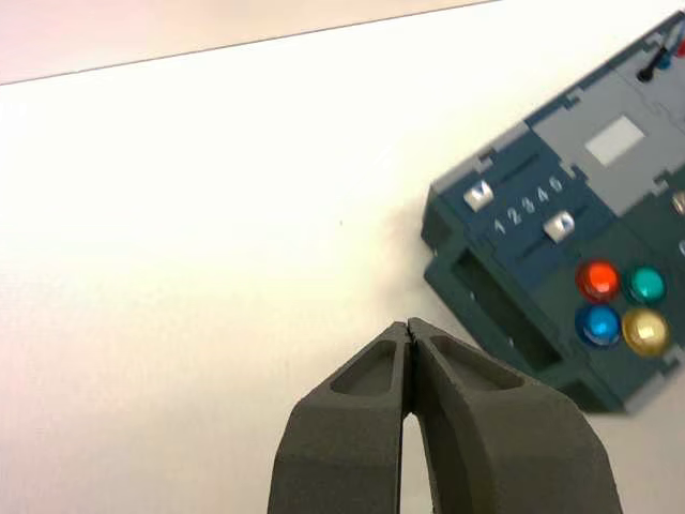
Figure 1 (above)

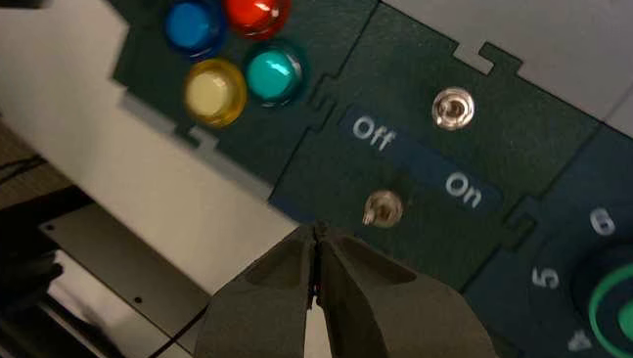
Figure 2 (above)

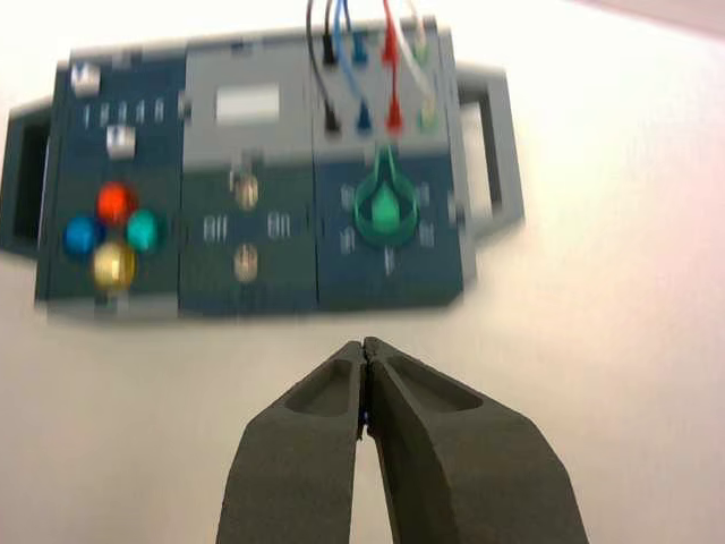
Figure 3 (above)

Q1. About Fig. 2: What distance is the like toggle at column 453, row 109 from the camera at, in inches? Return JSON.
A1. {"answer_in": 6.8}

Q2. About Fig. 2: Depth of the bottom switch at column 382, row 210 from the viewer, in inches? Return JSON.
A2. {"answer_in": 7.6}

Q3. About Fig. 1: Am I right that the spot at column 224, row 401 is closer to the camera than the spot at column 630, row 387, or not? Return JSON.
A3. {"answer": false}

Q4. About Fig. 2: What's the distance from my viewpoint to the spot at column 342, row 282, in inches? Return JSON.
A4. {"answer_in": 4.0}

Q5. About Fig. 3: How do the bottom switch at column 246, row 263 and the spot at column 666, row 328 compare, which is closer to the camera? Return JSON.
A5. {"answer": "bottom switch at column 246, row 263"}

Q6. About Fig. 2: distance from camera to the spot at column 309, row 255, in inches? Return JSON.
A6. {"answer_in": 4.3}

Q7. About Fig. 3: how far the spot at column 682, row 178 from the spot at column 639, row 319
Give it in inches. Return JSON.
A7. {"answer_in": 5.2}

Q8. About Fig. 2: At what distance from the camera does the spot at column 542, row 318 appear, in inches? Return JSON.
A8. {"answer_in": 7.4}

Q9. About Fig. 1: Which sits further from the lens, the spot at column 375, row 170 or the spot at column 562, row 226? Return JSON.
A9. {"answer": "spot at column 375, row 170"}

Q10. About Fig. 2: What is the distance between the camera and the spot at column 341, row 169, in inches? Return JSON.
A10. {"answer_in": 7.6}

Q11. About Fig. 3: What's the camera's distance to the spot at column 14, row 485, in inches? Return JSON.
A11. {"answer_in": 15.2}

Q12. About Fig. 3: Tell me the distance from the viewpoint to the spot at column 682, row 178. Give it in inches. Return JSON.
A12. {"answer_in": 16.8}

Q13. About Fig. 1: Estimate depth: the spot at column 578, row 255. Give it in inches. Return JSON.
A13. {"answer_in": 13.0}

